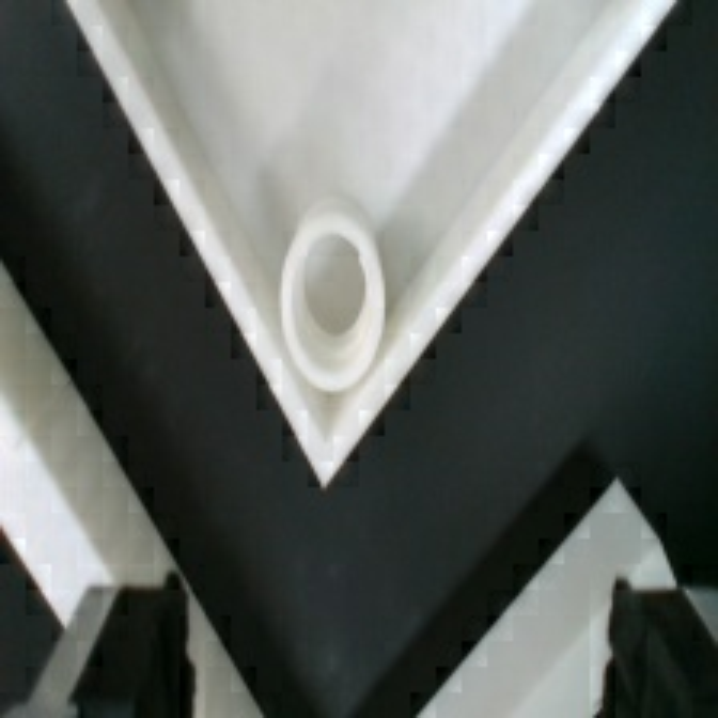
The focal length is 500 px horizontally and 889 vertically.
i need the depth for the point at x=392, y=511
Answer in inches.
7.7 inches

What distance is the point at x=283, y=318 from the camera at (inches)?
6.1 inches

Give the depth of the point at x=658, y=296 relative to the camera. Answer in inches.
7.5 inches

